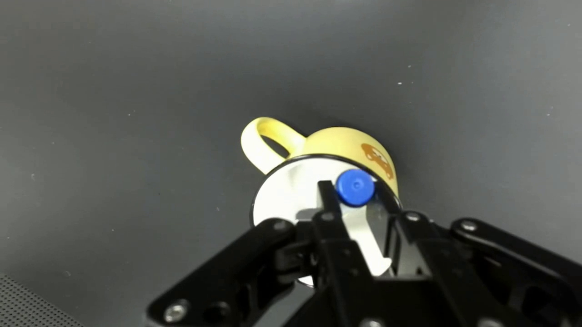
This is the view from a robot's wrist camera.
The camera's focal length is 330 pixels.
Query: Give me the width of the blue marker, please. Use m.
Result: Close to 0.019 m.
Query: How far does the yellow mug lie from the point of view of this shot? Use m.
Result: It's 0.219 m away.
Query: In this picture, how far from the camera is the blue marker? Use m.
Result: Somewhere near 0.161 m.
